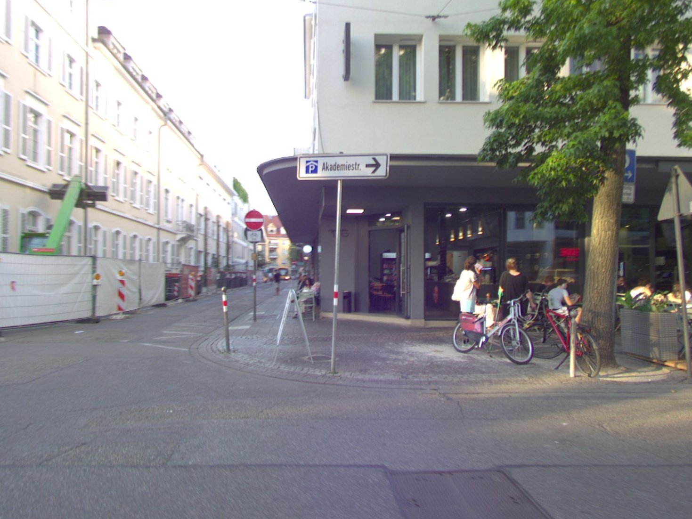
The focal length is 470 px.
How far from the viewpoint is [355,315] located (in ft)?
42.7

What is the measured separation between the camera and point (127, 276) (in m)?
15.9

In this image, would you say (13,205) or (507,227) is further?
(13,205)

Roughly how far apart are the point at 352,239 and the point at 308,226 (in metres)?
7.95

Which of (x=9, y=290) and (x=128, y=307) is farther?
(x=128, y=307)

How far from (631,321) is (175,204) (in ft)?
119

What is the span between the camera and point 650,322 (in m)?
8.12

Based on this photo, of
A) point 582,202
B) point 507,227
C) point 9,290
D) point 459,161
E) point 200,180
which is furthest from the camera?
point 200,180

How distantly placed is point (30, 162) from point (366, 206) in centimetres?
1494

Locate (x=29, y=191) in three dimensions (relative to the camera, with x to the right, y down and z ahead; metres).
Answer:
(-12.71, -2.66, 18.00)

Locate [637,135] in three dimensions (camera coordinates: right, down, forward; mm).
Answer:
(4042, -1674, 6910)

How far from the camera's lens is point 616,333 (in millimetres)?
7616

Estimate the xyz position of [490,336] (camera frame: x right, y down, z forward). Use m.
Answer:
(2.42, 1.28, 8.17)

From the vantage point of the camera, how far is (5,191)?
16442 mm

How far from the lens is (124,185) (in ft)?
90.8

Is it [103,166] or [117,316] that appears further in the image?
[103,166]

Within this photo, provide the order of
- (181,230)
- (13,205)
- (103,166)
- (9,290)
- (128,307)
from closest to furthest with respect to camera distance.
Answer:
(9,290) → (128,307) → (13,205) → (103,166) → (181,230)

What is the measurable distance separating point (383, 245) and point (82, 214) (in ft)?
48.9

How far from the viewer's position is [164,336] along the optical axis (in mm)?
10821

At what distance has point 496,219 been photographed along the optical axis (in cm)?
1470

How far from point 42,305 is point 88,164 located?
13.7m

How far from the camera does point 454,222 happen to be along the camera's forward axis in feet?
64.1

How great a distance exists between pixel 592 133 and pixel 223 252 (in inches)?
2361
